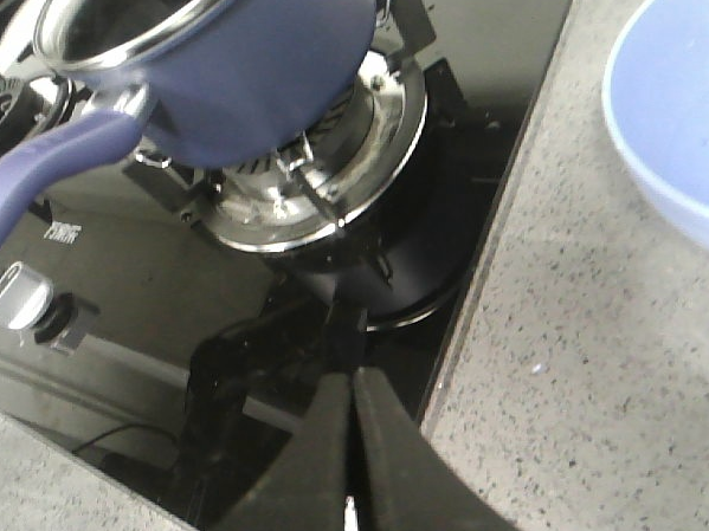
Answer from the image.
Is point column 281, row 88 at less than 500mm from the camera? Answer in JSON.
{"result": true}
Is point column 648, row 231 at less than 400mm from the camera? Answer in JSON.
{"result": true}
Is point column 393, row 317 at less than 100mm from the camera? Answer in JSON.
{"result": false}
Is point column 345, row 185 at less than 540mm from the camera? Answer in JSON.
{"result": true}
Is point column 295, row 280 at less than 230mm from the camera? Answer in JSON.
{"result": false}
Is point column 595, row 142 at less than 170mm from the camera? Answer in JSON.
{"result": false}
